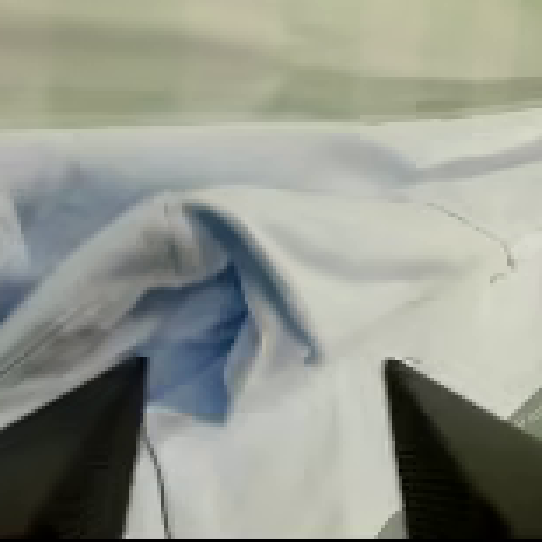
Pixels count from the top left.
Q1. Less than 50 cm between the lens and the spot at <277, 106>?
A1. Yes

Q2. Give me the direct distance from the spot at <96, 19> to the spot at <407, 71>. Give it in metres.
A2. They're about 0.134 m apart.

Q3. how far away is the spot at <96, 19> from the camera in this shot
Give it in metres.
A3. The spot at <96, 19> sits about 0.189 m away.

